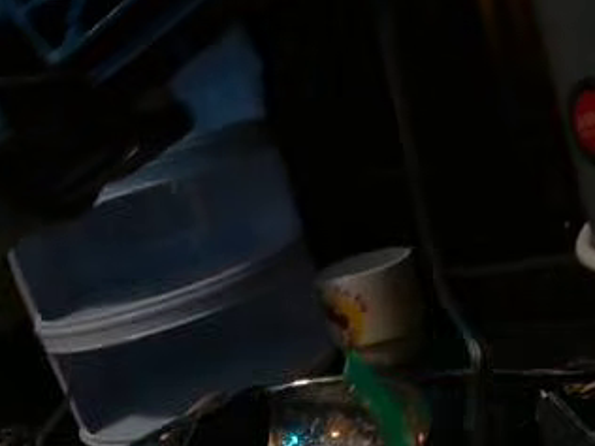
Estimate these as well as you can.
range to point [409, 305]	23 inches
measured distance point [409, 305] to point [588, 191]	8 inches
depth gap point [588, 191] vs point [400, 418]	4 inches
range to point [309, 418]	14 inches
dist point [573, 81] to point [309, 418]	9 inches
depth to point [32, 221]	8 inches
